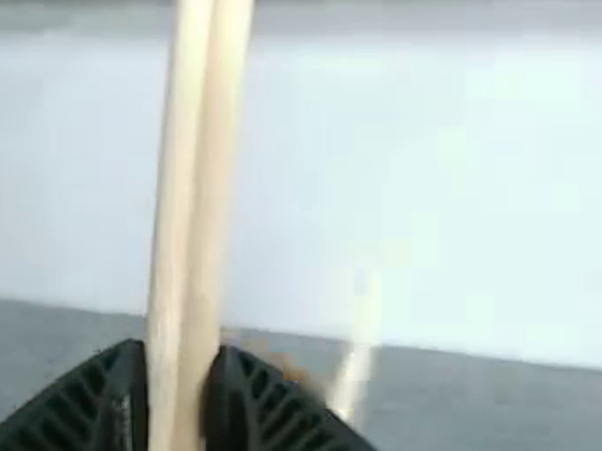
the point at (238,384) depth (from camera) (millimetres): 118
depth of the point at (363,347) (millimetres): 503
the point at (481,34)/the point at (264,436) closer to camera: point at (264,436)
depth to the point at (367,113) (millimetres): 427
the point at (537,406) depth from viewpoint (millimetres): 459
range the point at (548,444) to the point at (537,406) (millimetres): 28
